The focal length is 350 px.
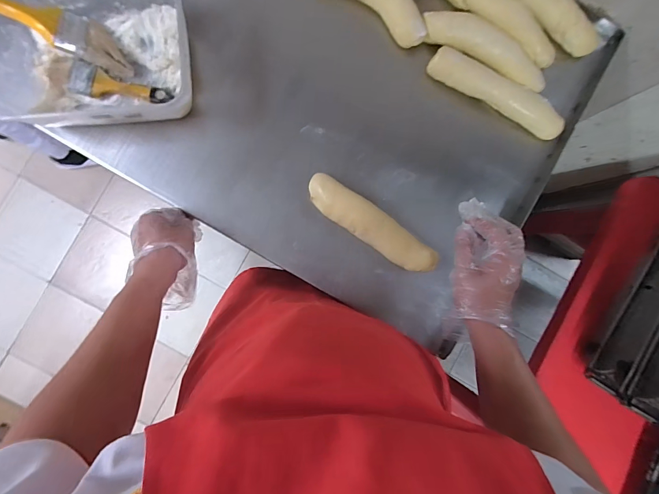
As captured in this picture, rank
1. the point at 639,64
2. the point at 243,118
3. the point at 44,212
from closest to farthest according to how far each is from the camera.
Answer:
the point at 243,118
the point at 639,64
the point at 44,212

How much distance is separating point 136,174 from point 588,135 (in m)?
1.003

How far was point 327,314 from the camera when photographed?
41.6 cm

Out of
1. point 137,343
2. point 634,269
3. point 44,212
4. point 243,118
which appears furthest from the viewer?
point 44,212

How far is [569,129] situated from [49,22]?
801mm

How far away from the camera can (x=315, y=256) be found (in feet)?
1.831

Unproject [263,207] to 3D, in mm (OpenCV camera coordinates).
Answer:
(-104, -63, 552)

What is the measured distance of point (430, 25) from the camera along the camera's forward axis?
1.810 ft

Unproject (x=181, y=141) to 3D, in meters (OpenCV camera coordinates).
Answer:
(-0.231, -0.164, 0.541)

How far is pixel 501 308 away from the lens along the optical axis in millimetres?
412

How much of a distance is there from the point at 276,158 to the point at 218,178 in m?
0.097

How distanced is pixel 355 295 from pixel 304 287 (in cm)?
8.7

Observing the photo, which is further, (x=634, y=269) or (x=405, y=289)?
(x=634, y=269)

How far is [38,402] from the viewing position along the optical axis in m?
0.321

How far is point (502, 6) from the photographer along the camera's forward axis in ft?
1.843

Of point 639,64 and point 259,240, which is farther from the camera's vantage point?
point 639,64

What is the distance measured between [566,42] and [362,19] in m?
0.342

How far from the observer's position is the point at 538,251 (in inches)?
65.15

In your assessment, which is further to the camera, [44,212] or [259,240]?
[44,212]

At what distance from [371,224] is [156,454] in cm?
39.4

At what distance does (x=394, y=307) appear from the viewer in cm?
57.7

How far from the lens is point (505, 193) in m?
0.582

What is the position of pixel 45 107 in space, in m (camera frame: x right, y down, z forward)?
(-0.429, -0.211, 0.524)
